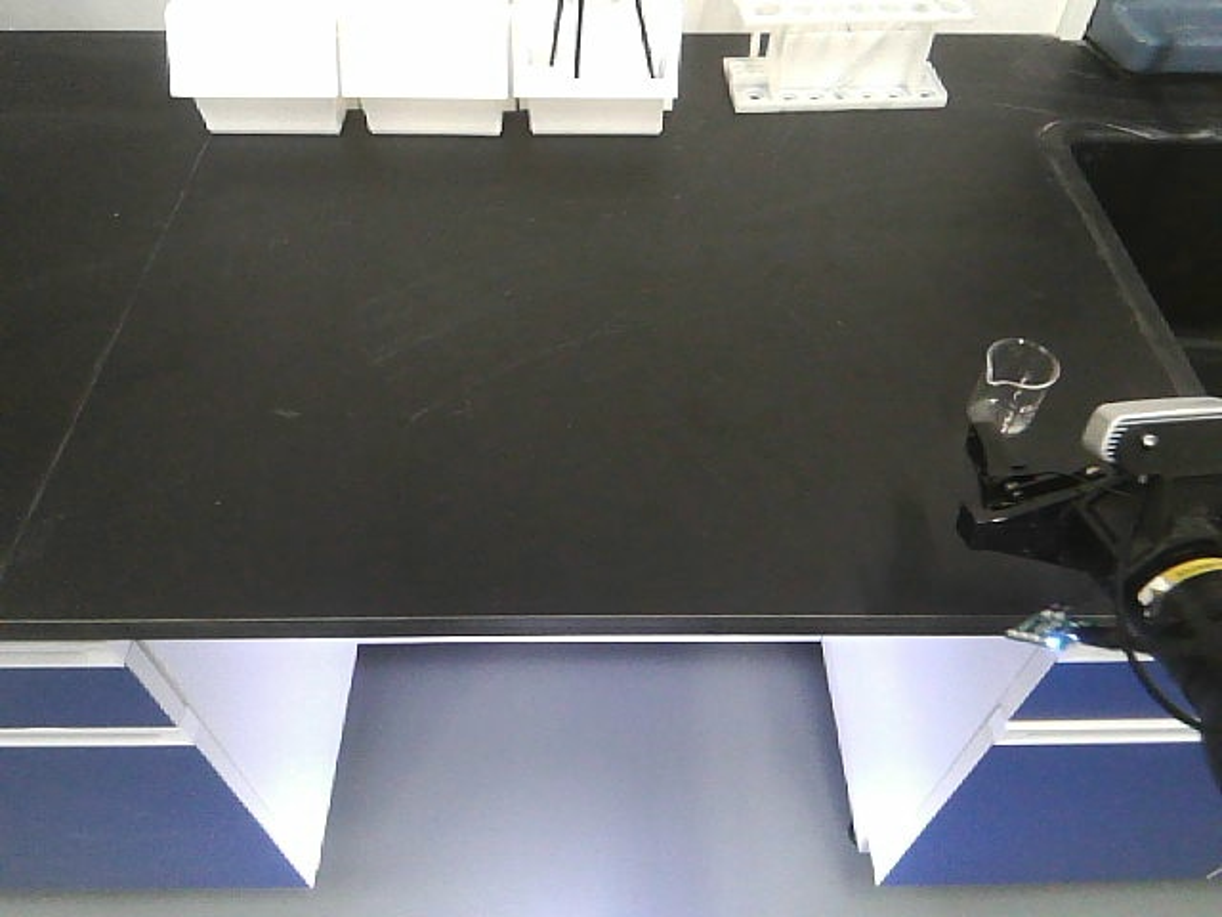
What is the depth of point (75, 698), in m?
0.721
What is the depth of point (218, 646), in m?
0.825
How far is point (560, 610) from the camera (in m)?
0.590
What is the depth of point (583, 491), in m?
0.652
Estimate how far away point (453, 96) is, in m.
0.885
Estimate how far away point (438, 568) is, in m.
0.609
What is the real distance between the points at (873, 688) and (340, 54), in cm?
90.9
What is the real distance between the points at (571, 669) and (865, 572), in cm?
86.1
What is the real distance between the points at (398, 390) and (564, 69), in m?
0.491
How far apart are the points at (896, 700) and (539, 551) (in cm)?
59.8
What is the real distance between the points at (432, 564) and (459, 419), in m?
0.131
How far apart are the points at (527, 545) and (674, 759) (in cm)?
79.3
